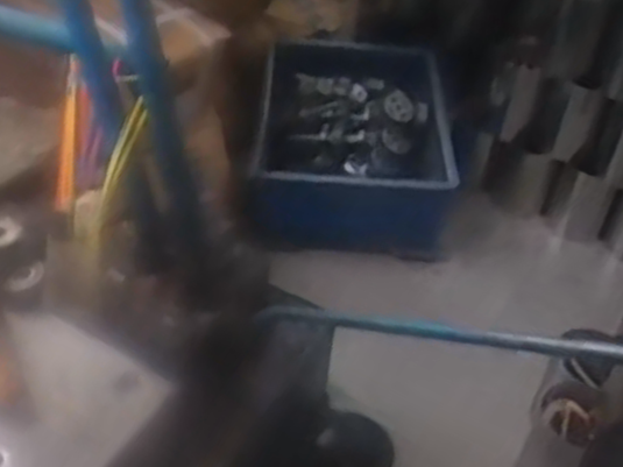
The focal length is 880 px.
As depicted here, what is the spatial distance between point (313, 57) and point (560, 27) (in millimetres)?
432

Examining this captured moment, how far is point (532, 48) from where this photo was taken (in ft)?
4.556

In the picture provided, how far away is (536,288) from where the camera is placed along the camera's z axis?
52.97 inches

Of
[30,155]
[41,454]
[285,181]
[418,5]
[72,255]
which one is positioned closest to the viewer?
[41,454]

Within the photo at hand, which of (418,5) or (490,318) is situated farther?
(418,5)

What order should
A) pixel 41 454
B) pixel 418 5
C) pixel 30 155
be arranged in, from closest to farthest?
pixel 41 454 → pixel 30 155 → pixel 418 5

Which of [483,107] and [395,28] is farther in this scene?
[395,28]

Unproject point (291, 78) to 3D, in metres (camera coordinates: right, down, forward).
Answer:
(-0.033, -0.255, 1.449)

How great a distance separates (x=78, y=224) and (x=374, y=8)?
1.045 meters

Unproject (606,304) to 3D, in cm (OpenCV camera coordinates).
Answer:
(41.8, 10.0, 133.7)

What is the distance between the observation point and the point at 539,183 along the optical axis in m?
1.402

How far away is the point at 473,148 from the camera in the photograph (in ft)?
4.737

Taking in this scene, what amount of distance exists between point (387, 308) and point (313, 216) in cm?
17.7

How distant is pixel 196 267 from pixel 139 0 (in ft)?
0.837

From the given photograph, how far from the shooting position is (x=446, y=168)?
4.239 feet

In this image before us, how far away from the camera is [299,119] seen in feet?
4.694

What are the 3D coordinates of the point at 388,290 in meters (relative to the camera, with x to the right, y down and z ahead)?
(0.109, 0.082, 1.315)

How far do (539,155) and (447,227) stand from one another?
17.6cm

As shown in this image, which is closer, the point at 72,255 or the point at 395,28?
the point at 72,255

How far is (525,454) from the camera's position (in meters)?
1.032

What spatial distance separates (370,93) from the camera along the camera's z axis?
1.469 metres

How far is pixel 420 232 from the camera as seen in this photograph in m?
1.363

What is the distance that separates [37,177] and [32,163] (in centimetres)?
1.5
